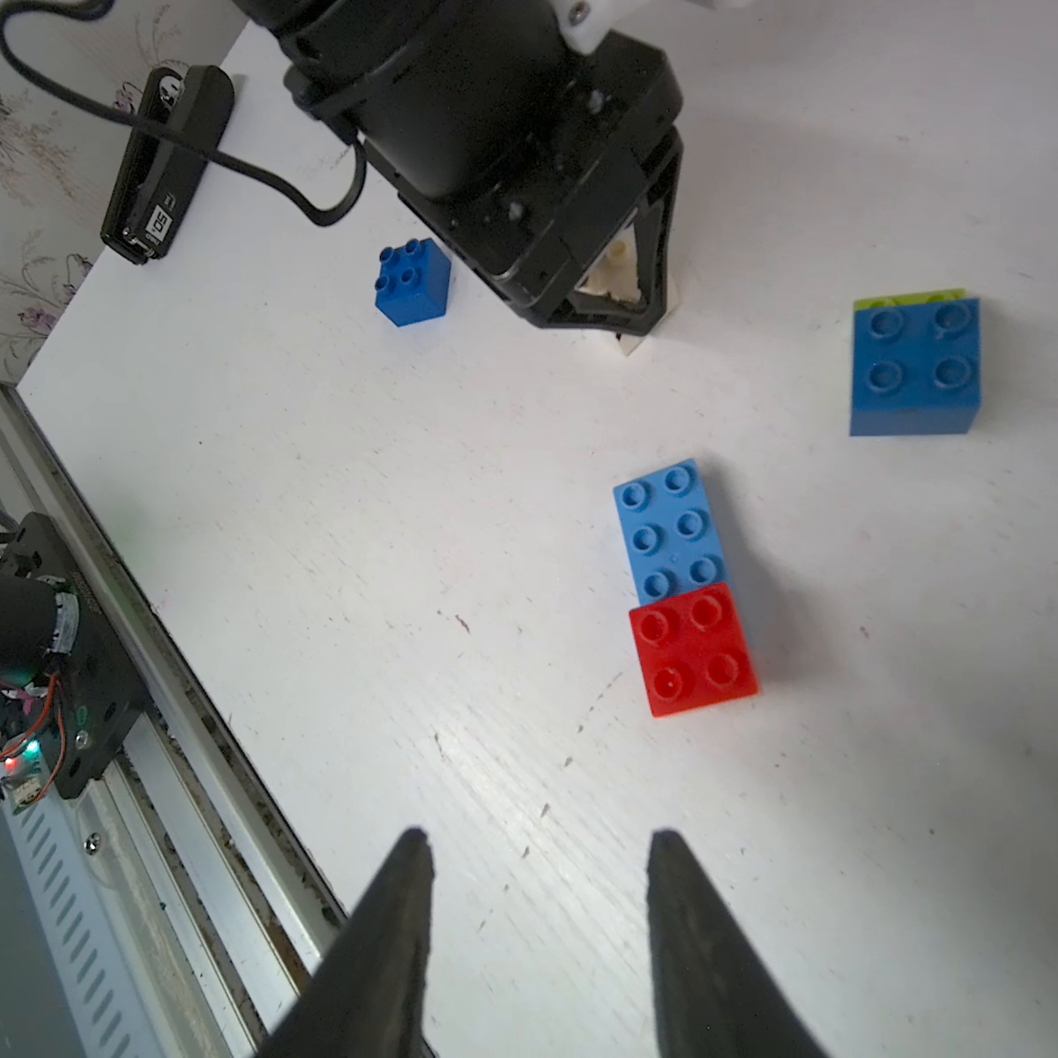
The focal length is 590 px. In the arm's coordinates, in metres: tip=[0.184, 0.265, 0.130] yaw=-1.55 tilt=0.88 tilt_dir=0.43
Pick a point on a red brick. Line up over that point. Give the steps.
Red brick: pixel (694, 651)
Where the gripper would land: (682, 802)
Gap right in the picture ≈ 0.013 m
Gap up in the picture ≈ 0.043 m
Picture right, in the arm's axes = (cos(yaw), sin(yaw)) = (cos(-1.55), sin(-1.55)) = (0.021, -1.000)
Picture up, in the arm's axes = (-sin(yaw), cos(yaw)) = (1.000, 0.021)
Move = gap right × picture right + gap up × picture up = 0.013 × (0.021, -1.000) + 0.043 × (1.000, 0.021) = (0.043, -0.012) m
New position = tip + move = (0.184, 0.265) + (0.043, -0.012) = (0.227, 0.253) m
Length of the move = √(0.043² + (-0.012)²) = 0.045 m
Already lined up (within 0.02 m)? 0.045 ≥ 0.02, so no
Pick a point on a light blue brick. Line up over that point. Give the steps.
Light blue brick: pixel (672, 527)
Where the gripper would land: (682, 802)
Gap right in the picture ≈ 0.007 m
Gap up in the picture ≈ 0.084 m
Picture right, in the arm's axes = (cos(yaw), sin(yaw)) = (cos(-1.55), sin(-1.55)) = (0.021, -1.000)
Picture up, in the arm's axes = (-sin(yaw), cos(yaw)) = (1.000, 0.021)
Move = gap right × picture right + gap up × picture up = 0.007 × (0.021, -1.000) + 0.084 × (1.000, 0.021) = (0.084, -0.005) m
New position = tip + move = (0.184, 0.265) + (0.084, -0.005) = (0.268, 0.260) m
Length of the move = √(0.084² + (-0.005)²) = 0.084 m
Already lined up (within 0.02 m)? 0.084 ≥ 0.02, so no
